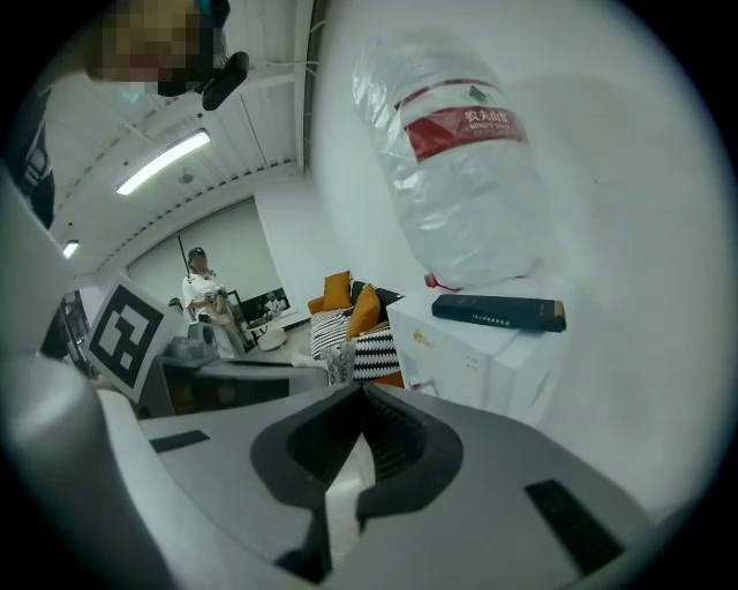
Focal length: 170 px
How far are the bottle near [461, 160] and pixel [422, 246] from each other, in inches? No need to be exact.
5
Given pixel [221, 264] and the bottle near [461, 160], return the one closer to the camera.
bottle near [461, 160]
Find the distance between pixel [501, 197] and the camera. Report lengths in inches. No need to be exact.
7
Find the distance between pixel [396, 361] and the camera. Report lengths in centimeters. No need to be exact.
80
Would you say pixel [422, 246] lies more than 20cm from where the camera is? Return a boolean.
True
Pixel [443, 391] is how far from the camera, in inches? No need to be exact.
11
